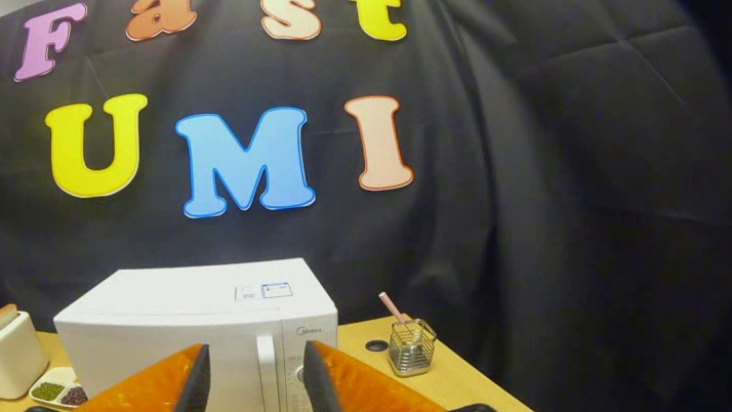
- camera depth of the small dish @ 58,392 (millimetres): 333
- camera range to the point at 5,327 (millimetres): 318
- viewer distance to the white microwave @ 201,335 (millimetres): 348
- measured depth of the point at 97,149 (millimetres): 694
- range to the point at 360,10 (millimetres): 961
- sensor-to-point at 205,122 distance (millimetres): 790
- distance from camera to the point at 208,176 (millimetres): 795
